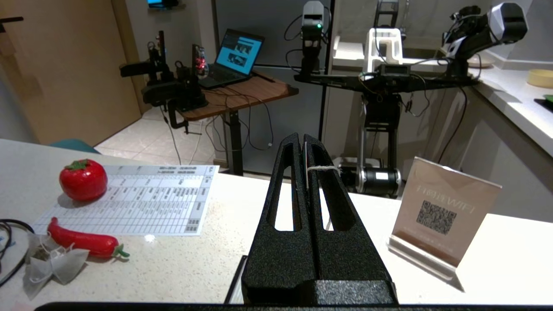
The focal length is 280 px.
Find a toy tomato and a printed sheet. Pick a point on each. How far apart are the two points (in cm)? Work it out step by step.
Toy tomato: pixel (82, 179), depth ≈ 50.8 cm
Printed sheet: pixel (143, 202), depth ≈ 53.0 cm
Offset across the image ≈ 11.0 cm
Depth offset = 53.0 - 50.8 = 2.2 cm
Distance = √(offset across the image² + depth offset²) = √(11.0² + 2.2²) = 11.2 cm
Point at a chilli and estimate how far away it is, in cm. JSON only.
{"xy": [84, 242], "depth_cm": 41.6}
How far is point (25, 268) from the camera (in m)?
0.409
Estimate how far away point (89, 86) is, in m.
2.094
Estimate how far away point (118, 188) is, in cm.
56.8
